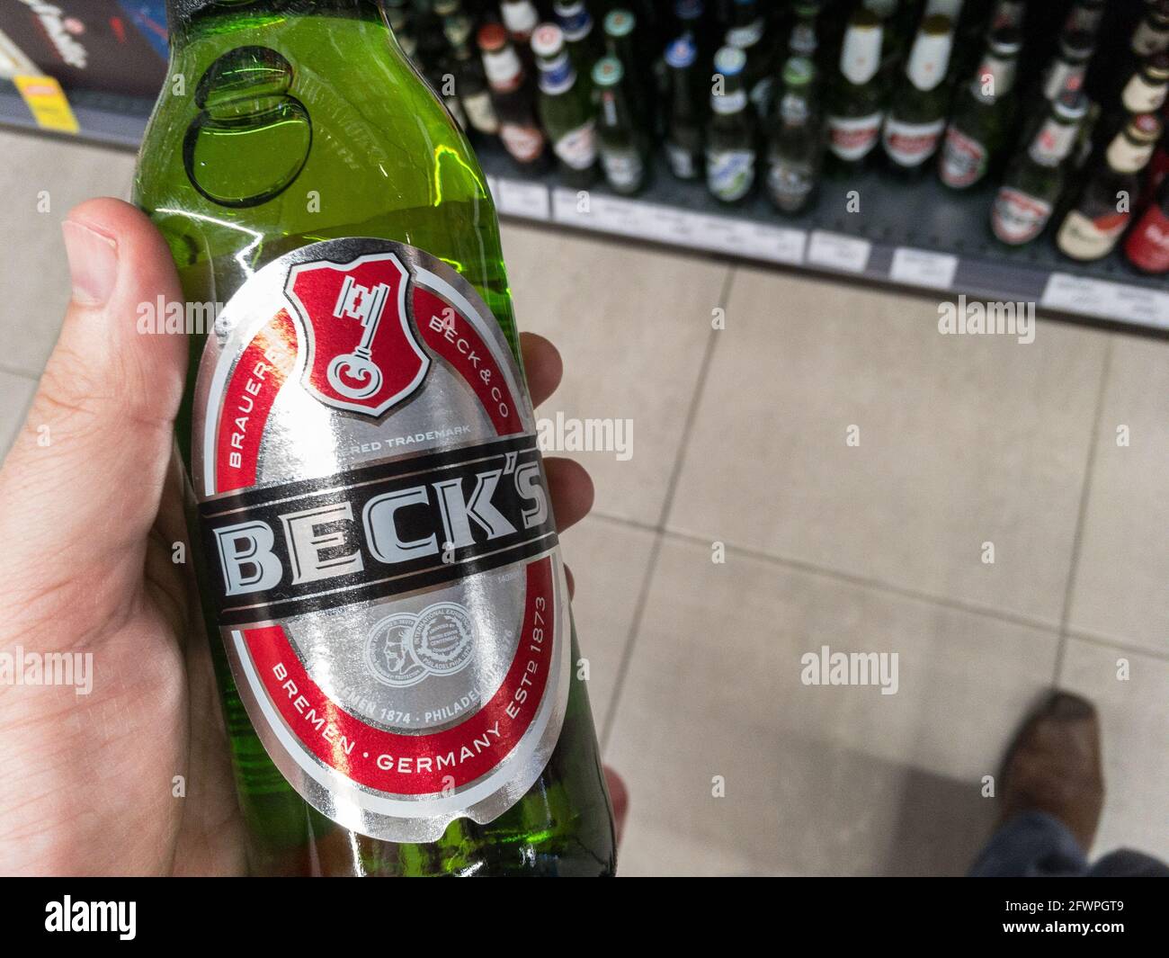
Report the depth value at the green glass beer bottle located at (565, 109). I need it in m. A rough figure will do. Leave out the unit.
1.36
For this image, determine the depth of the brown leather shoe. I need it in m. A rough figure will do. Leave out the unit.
1.31
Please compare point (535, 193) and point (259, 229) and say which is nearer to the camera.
point (259, 229)
